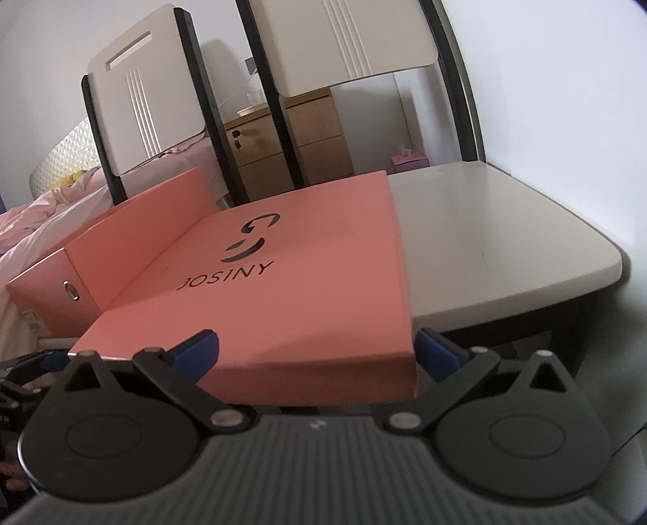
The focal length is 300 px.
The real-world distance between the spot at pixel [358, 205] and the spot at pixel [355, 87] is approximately 1178 millimeters.
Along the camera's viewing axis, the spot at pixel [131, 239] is 321 millimeters out.
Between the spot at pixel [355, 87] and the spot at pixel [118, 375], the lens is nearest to the spot at pixel [118, 375].
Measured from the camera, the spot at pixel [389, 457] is 45 millimeters away.
